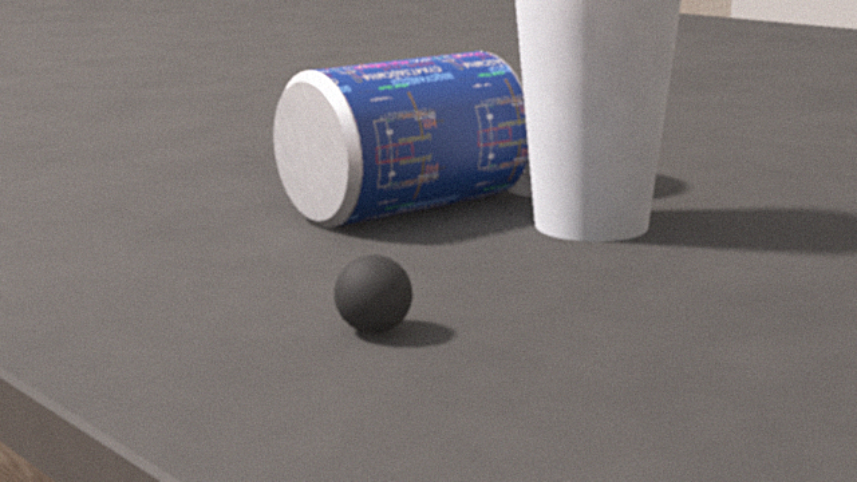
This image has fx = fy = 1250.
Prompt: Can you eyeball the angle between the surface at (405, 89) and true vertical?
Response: 50°

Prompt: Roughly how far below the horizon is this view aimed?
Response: 16°

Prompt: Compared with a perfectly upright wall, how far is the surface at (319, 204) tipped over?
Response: 0°

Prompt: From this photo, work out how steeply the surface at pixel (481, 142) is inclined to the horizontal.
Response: 89°

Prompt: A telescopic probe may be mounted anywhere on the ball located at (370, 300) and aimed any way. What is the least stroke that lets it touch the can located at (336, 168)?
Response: 10.2 cm

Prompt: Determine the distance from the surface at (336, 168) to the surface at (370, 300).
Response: 13.9 cm

